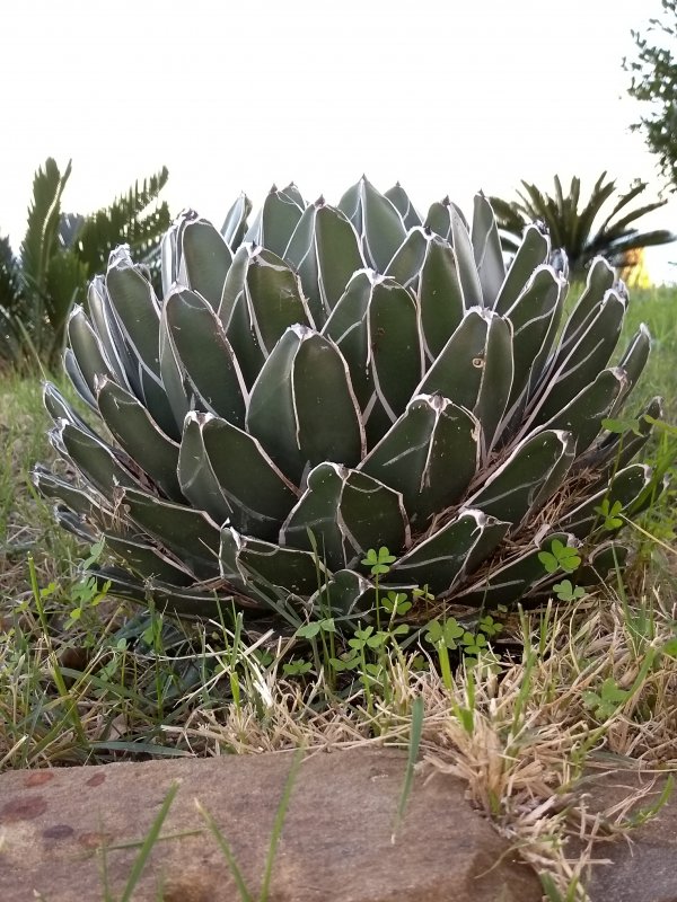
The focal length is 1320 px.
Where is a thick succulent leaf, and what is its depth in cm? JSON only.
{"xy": [306, 405], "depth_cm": 73.8}
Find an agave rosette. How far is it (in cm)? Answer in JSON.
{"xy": [346, 408], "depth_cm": 74.2}
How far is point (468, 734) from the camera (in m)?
0.647
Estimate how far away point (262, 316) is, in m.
0.751
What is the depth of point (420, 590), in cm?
74.8
